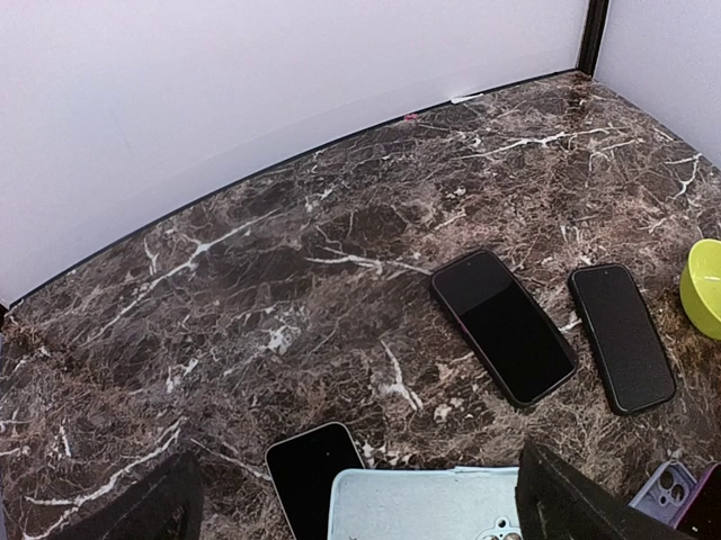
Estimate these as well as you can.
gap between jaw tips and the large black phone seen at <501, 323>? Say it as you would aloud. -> Twenty-six centimetres.
